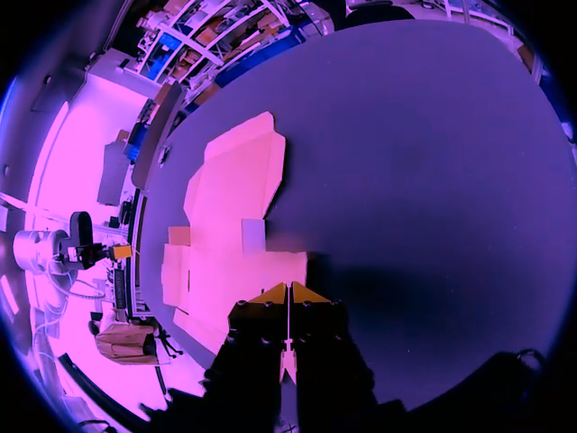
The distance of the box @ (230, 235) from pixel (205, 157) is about 21 cm.
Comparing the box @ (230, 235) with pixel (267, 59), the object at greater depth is pixel (267, 59).
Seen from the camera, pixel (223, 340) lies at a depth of 23 cm.
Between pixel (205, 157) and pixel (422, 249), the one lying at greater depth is pixel (205, 157).
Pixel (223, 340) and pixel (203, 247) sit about 16 cm from each other.
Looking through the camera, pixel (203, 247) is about 30 cm away.
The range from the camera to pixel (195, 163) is 40 cm.
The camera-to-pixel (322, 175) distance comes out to 20 cm.
